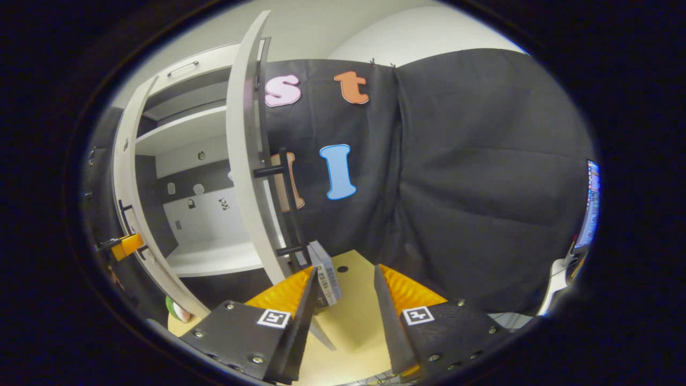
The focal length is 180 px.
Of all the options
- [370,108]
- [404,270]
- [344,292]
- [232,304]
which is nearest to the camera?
[232,304]

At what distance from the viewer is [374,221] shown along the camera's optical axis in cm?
91.3

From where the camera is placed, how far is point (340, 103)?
0.708 metres

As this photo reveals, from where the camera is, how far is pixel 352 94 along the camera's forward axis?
0.711 metres

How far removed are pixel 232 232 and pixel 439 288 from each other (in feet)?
3.566

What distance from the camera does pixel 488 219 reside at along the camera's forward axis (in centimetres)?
47.6

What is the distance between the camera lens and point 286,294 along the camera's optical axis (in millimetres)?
92

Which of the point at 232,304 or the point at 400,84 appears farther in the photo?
the point at 400,84

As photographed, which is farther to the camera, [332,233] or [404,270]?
[404,270]

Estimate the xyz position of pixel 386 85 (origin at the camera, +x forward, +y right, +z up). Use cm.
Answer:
(71.4, 22.8, 67.7)

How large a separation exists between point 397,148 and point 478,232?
1.939 feet

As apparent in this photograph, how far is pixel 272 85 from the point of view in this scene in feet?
1.908

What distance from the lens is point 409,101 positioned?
0.679 metres

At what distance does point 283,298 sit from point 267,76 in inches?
36.48

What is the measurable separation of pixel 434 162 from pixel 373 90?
20.74 inches

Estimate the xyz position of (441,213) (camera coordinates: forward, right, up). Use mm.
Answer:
(678, 435, -80)

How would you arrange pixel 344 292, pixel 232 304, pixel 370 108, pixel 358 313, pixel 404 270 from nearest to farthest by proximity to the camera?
pixel 232 304 → pixel 358 313 → pixel 344 292 → pixel 370 108 → pixel 404 270

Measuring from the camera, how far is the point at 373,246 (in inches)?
38.46

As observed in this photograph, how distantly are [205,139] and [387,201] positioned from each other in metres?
0.889

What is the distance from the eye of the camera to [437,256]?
73.3cm

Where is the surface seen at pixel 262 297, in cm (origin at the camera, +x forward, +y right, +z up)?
(8.3, -5.2, -7.3)

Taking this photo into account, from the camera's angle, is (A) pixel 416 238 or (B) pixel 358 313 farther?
(A) pixel 416 238

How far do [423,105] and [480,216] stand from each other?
1.964 feet
